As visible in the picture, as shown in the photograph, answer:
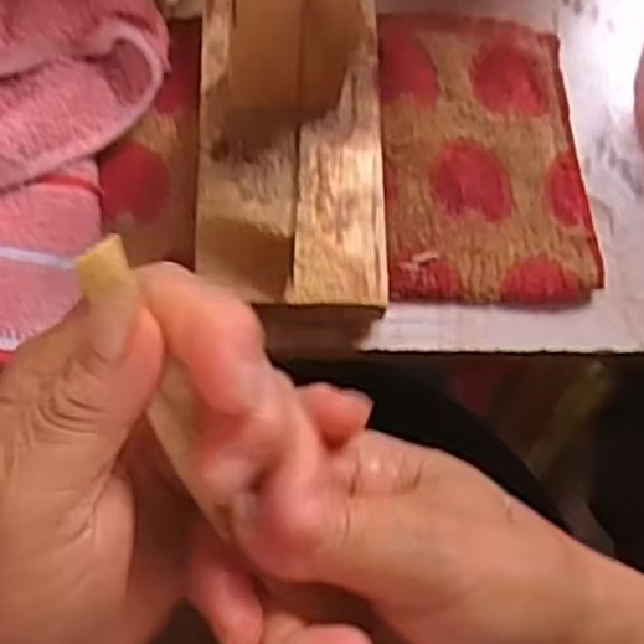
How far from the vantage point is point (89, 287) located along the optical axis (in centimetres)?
20.1

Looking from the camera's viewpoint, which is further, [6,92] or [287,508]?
[6,92]

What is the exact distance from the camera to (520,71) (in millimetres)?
387

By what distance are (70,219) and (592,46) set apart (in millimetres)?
234

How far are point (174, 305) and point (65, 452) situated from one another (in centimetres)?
4.0

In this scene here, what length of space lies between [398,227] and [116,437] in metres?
0.192

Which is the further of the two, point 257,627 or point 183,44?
point 183,44

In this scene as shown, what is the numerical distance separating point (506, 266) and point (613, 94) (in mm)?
96

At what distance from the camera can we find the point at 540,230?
14.35 inches

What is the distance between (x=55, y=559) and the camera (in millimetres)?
189

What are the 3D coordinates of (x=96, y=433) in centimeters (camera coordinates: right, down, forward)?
(-4.9, 2.4, 19.1)

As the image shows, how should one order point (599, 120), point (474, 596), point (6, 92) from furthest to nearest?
point (599, 120), point (6, 92), point (474, 596)

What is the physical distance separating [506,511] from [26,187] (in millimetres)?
217

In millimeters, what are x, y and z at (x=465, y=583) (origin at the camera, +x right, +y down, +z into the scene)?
(35, 64, 222)

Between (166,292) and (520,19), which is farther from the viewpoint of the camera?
(520,19)

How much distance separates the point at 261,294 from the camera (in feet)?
1.070

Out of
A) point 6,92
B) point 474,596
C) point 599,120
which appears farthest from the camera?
point 599,120

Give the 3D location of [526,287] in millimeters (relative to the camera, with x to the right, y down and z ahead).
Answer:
(78, -13, 357)

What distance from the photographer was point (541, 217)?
1.201ft

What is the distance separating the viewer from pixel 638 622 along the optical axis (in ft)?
0.798

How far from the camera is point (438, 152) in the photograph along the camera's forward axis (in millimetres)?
372

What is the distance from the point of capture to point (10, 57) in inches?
13.46

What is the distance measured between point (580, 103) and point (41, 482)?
0.292 meters
